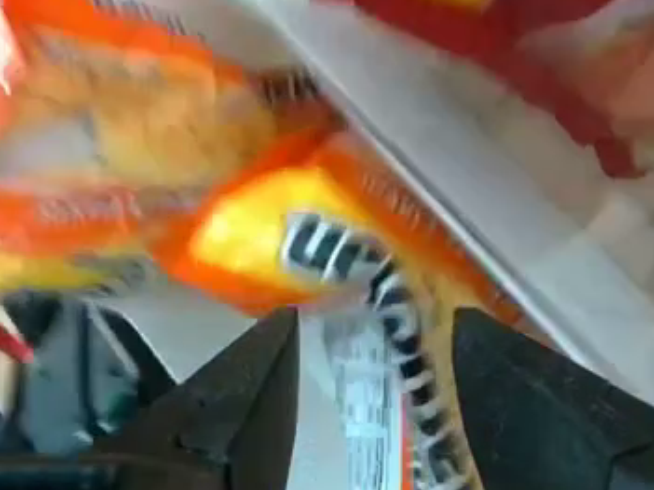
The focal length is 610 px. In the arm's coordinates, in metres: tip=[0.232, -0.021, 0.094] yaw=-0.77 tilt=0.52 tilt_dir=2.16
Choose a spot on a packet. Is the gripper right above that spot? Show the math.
Packet: at (95, 166)
Where the gripper would land: (437, 280)
Gap right in the image: about -0.090 m
Gap up in the image: about 0.023 m
Image right, in the arm's axes = (cos(yaw), sin(yaw)) = (cos(-0.77), sin(-0.77)) = (0.718, -0.696)
Image up, in the arm's axes = (-sin(yaw), cos(yaw)) = (0.696, 0.718)
Move = gap right * image right + gap up * image up = -0.090 * (0.718, -0.696) + 0.023 * (0.696, 0.718) = (-0.049, 0.079) m
Target = tip + move = (0.232, -0.021) + (-0.049, 0.079) = (0.183, 0.058) m
Length of the move = sqrt((-0.049)^2 + 0.079^2) = 0.093 m
Lined up (within 0.02 m)? 0.093 >= 0.02, so no
